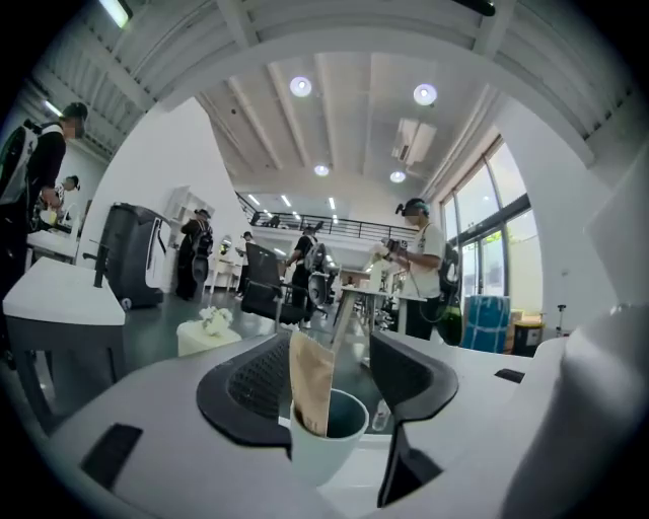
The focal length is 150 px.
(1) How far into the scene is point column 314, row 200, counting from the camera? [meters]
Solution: 5.87 meters
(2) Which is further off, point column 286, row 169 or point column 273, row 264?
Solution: point column 286, row 169
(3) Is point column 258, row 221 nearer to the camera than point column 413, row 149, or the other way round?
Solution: point column 413, row 149
